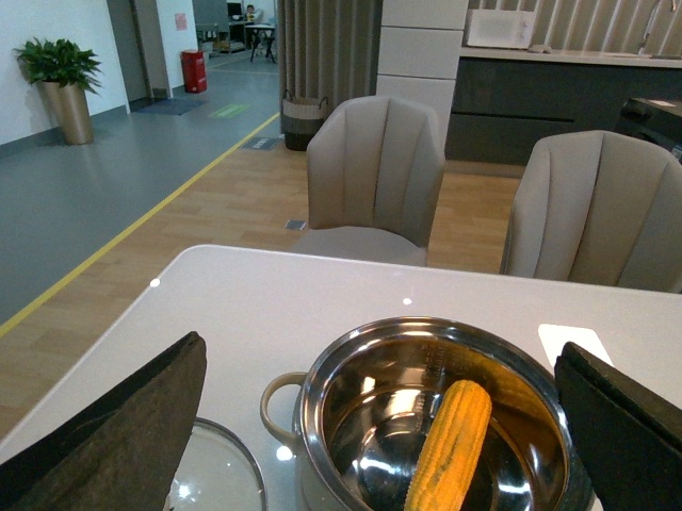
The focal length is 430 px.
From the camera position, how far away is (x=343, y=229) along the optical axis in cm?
158.7

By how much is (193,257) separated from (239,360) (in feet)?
1.019

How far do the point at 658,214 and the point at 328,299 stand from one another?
926 millimetres

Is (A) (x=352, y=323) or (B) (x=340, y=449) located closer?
(B) (x=340, y=449)

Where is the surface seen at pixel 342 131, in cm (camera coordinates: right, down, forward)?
(1.0, -45.2, 147.4)

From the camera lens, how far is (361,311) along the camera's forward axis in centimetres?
70.0

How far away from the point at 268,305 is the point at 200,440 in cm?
27.2

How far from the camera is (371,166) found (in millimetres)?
1512

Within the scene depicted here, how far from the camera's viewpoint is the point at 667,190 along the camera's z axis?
1.062 metres

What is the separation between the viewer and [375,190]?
1547 mm

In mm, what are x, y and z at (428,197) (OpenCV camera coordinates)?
(291, -210, 1387)

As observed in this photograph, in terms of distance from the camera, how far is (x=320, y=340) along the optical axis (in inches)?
25.15

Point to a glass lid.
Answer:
(218,480)

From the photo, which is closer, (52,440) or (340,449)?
(52,440)

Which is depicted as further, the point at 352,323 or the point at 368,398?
the point at 352,323

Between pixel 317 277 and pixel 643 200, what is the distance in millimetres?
908

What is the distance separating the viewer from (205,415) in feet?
1.683

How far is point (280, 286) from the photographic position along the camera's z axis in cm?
75.3
